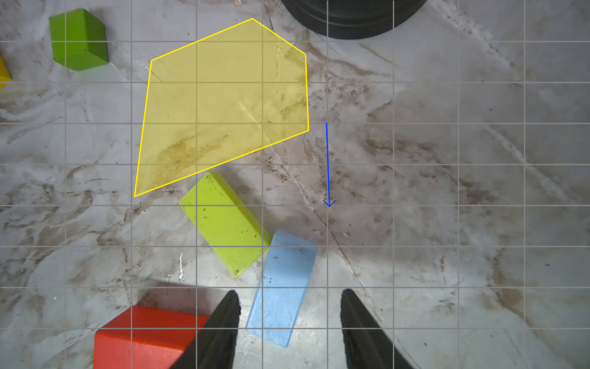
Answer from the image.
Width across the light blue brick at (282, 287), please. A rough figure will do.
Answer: 3 centimeters
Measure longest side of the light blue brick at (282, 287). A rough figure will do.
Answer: 6 centimeters
